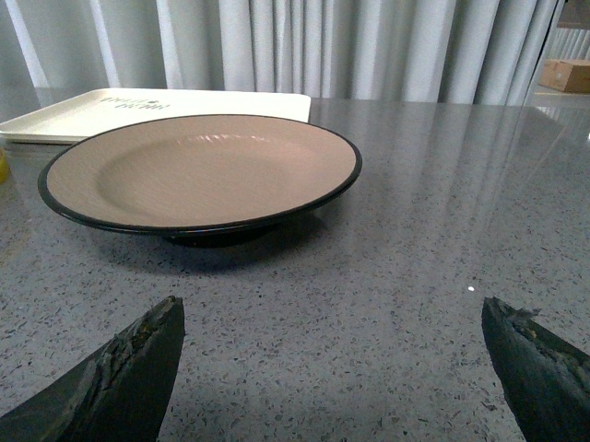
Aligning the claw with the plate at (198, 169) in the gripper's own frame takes 94 mm left and 50 mm down.
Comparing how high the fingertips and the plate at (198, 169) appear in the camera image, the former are lower.
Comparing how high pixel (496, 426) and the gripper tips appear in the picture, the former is lower.
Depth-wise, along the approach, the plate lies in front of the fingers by 229 mm.
